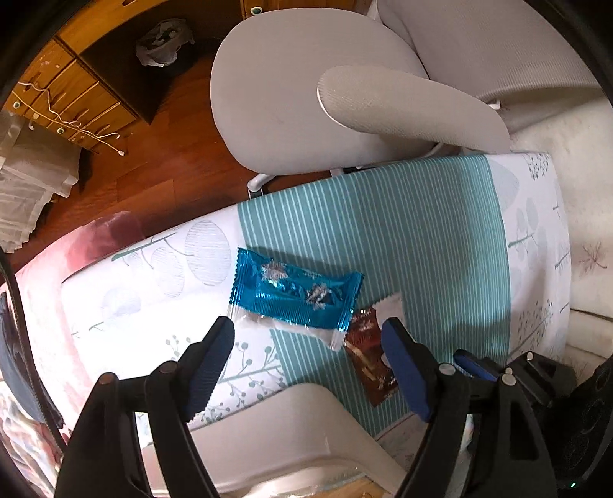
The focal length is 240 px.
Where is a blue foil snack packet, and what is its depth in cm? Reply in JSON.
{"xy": [295, 293], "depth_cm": 14.3}
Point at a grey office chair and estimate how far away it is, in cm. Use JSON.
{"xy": [307, 96], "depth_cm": 33.6}
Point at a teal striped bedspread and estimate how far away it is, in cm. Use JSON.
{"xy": [422, 230], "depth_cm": 15.5}
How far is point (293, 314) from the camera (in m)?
0.143
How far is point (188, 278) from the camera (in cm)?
14.4
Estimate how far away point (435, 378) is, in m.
0.065
